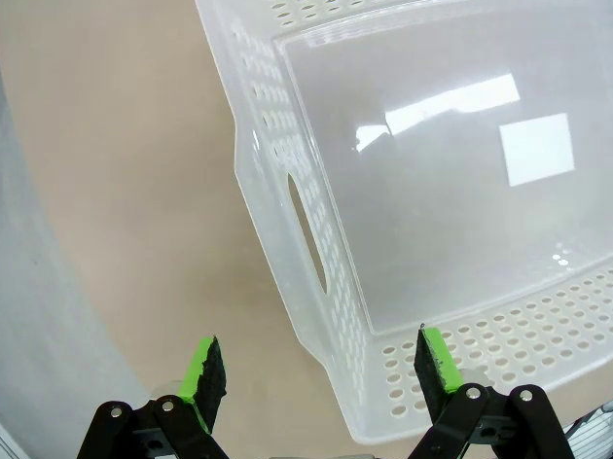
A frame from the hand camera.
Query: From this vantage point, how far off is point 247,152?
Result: 11.5 centimeters
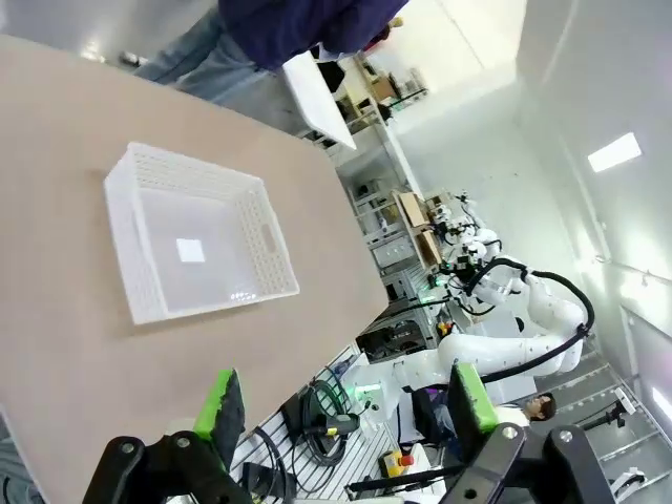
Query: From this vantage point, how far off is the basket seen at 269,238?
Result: 63.1 centimeters
